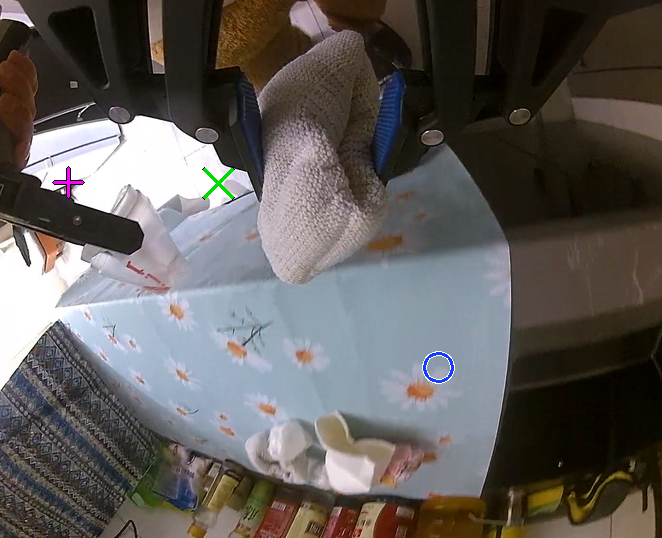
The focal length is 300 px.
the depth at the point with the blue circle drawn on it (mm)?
213 millimeters.
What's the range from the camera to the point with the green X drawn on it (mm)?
1219 millimeters.
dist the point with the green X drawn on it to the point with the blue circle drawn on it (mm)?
1245 millimeters.
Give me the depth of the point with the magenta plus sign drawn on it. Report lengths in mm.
1235 millimeters.
